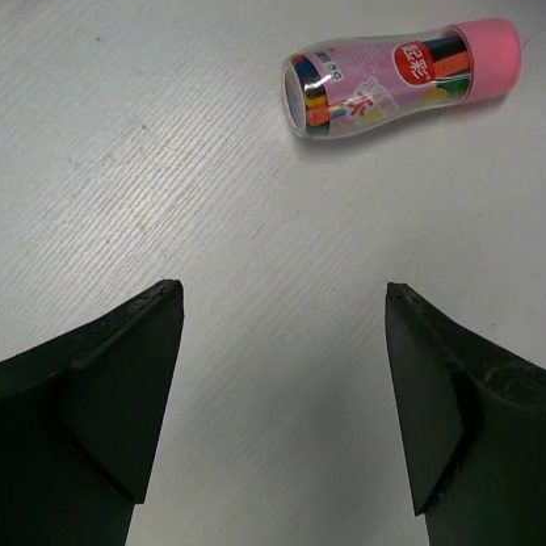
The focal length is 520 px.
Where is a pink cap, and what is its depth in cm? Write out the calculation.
Position in the image: (491, 40)
Edges: (485, 20), (495, 94)
Size in the image = sqrt((495 - 485)^2 + (94 - 20)^2) = 75 px
Actual size ≈ 3.9 cm
Distance from the camera = focal length * actual size / size in the image = 520 * 3.9 / 75 = 27.0 cm
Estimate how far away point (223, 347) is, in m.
0.278
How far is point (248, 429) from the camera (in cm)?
27.7
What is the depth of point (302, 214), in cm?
28.9
